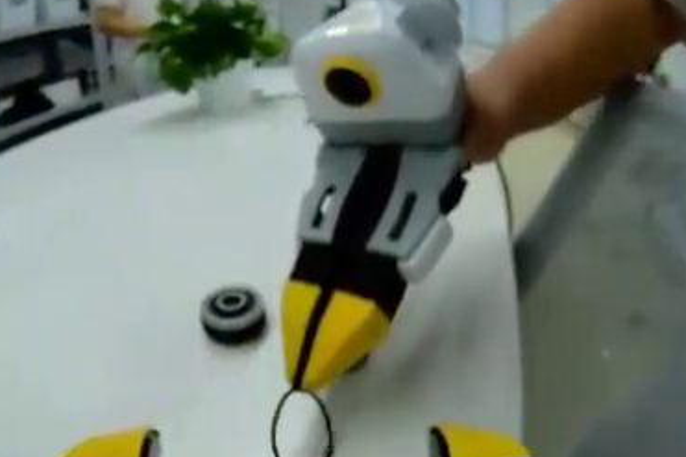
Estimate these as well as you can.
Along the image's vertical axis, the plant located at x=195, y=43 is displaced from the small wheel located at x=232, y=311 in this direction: up.
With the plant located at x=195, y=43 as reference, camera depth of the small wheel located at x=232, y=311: closer.
